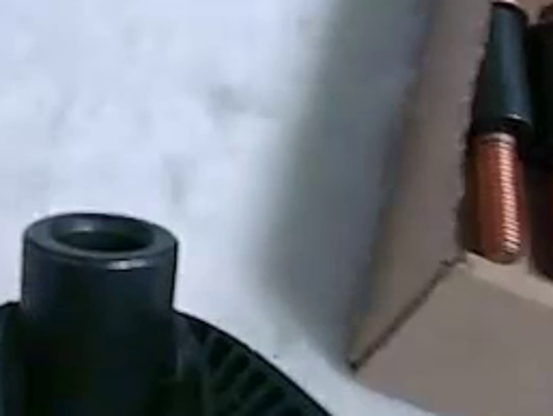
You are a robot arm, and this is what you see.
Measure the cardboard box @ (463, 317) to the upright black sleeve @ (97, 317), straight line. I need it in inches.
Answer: 3.2
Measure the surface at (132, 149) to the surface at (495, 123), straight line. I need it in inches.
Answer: 3.3
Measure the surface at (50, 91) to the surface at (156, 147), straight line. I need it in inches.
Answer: 1.1
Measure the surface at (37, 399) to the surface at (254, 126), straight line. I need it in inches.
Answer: 5.0
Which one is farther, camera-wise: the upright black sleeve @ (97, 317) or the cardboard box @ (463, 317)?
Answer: cardboard box
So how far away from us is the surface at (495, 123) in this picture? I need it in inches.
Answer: 9.1
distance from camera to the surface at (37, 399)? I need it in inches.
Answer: 4.8
